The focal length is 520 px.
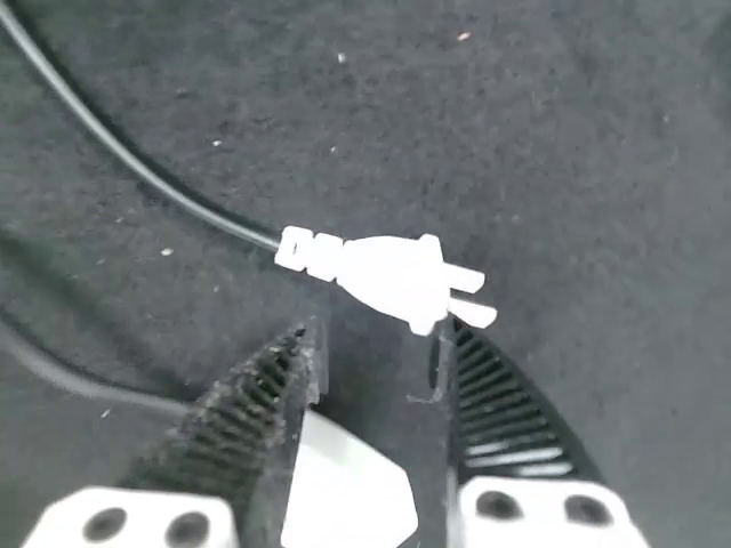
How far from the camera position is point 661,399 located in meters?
0.183

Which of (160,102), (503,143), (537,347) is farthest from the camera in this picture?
(537,347)

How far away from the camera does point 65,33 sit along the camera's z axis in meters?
0.100

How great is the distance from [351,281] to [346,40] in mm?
56

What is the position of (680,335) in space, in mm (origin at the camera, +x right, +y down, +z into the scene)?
(106, 23, 172)

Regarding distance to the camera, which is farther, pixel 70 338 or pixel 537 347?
pixel 537 347

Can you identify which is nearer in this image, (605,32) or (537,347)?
(605,32)

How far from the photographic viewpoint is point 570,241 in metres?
0.147

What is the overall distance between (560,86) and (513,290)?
2.19 inches

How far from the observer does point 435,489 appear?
0.175m

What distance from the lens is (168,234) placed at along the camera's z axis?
0.394 feet

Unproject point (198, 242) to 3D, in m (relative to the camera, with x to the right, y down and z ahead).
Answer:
(-0.038, -0.006, 0.122)

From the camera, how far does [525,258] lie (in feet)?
0.477

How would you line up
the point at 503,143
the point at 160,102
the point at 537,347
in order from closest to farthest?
the point at 160,102, the point at 503,143, the point at 537,347

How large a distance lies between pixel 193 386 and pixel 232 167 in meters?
0.060

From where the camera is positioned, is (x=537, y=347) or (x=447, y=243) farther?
(x=537, y=347)

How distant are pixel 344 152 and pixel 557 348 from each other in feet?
0.305

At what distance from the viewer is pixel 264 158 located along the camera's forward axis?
0.118 m

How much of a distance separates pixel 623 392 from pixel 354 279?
10.8 cm

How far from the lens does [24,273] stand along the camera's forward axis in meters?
0.116

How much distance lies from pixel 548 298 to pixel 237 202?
93mm

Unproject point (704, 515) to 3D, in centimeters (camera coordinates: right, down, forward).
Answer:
(14.9, 10.8, 22.3)

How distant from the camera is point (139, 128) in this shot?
4.33 inches
